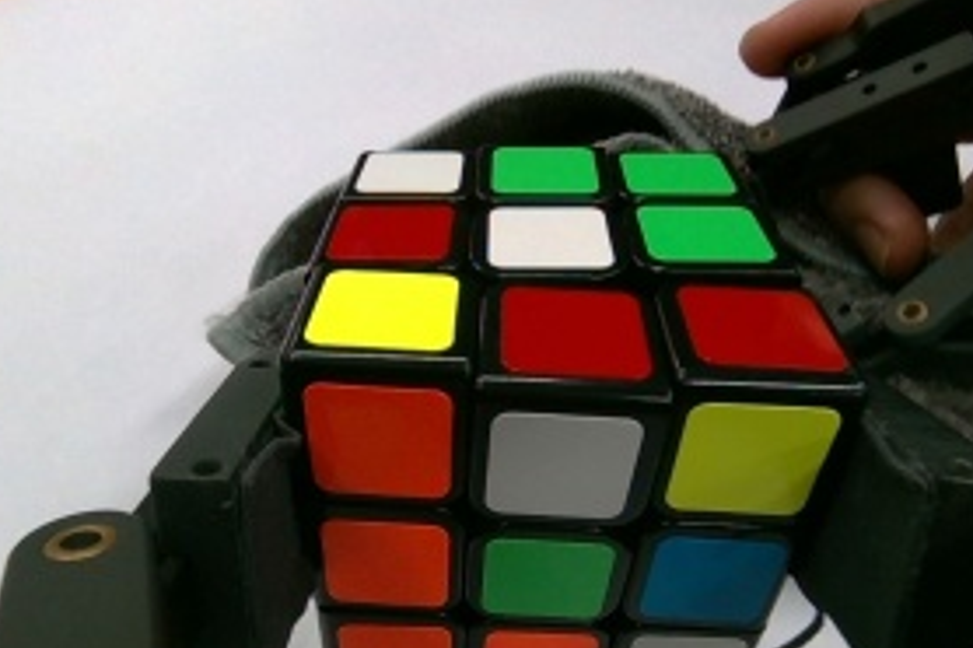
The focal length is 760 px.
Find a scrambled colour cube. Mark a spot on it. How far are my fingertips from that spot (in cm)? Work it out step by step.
Where the fingertips would meet: pixel (533, 399), depth ≈ 11.2 cm
Scrambled colour cube: pixel (565, 316), depth ≈ 7.8 cm
Ahead = object depth − fingertip depth = 7.8 − 11.2 = -3.4 cm
Right of the fingertips ≈ 0.0 cm
Down from the fingertips ≈ -0.9 cm
Straight-line distance = √(ahead² + right² + down²) = √((-3.4)² + 0.0² + (-0.9)²) = 3.5 cm
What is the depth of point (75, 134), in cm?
27.4
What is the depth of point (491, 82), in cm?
31.7
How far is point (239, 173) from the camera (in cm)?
26.1
